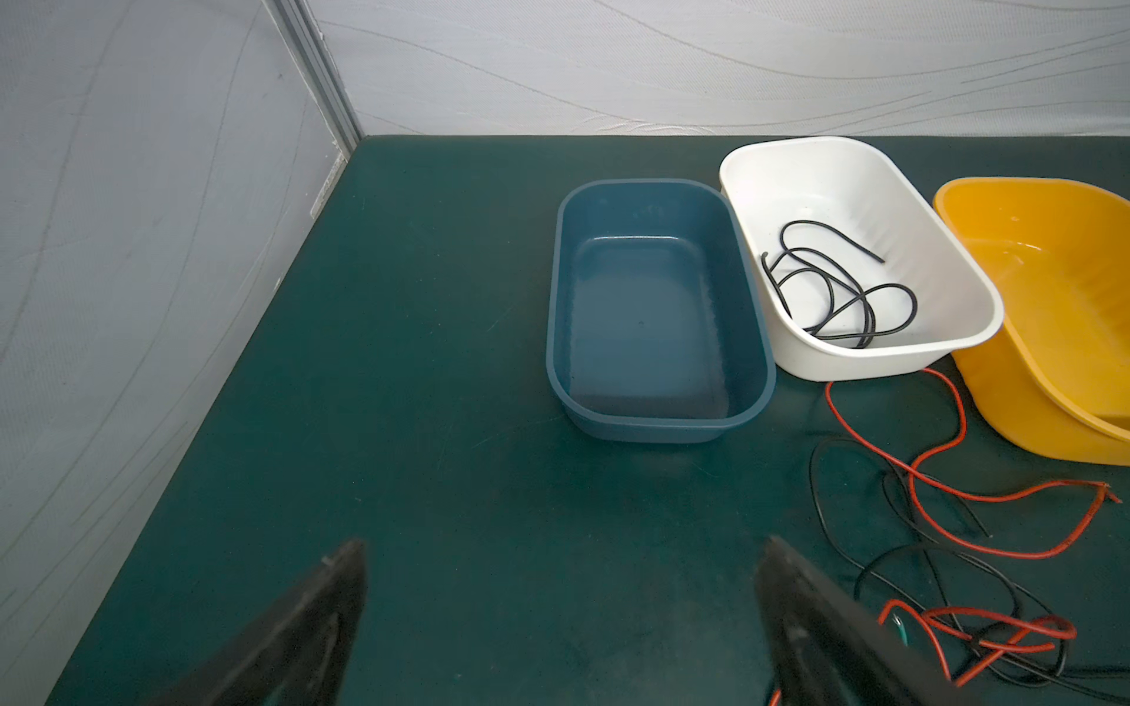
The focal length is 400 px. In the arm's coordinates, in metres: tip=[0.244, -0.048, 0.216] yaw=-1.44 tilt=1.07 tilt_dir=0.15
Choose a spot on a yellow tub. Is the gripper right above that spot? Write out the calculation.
Yellow tub: pixel (1026, 376)
Where the gripper would land: (568, 610)
Offset right in the image ≈ 0.322 m
Offset up in the image ≈ 0.120 m
Image right, in the arm's axes = (cos(yaw), sin(yaw)) = (cos(-1.44), sin(-1.44)) = (0.130, -0.991)
Image up, in the arm's axes = (-sin(yaw), cos(yaw)) = (0.991, 0.130)
Move = offset right × image right + offset up × image up = 0.322 × (0.130, -0.991) + 0.120 × (0.991, 0.130) = (0.161, -0.304) m
Goal = tip + move = (0.244, -0.048) + (0.161, -0.304) = (0.405, -0.352) m
Distance to move = √(0.161² + (-0.304)²) = 0.344 m
Lined up (within 0.02 m)? 0.344 ≥ 0.02, so no
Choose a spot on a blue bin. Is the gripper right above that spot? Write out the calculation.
Blue bin: pixel (661, 371)
Where the gripper would land: (568, 610)
Offset right in the image ≈ 0.087 m
Offset up in the image ≈ 0.165 m
Image right, in the arm's axes = (cos(yaw), sin(yaw)) = (cos(-1.44), sin(-1.44)) = (0.130, -0.991)
Image up, in the arm's axes = (-sin(yaw), cos(yaw)) = (0.991, 0.130)
Move = offset right × image right + offset up × image up = 0.087 × (0.130, -0.991) + 0.165 × (0.991, 0.130) = (0.175, -0.065) m
Goal = tip + move = (0.244, -0.048) + (0.175, -0.065) = (0.419, -0.113) m
Distance to move = √(0.175² + (-0.065)²) = 0.187 m
Lined up (within 0.02 m)? 0.187 ≥ 0.02, so no
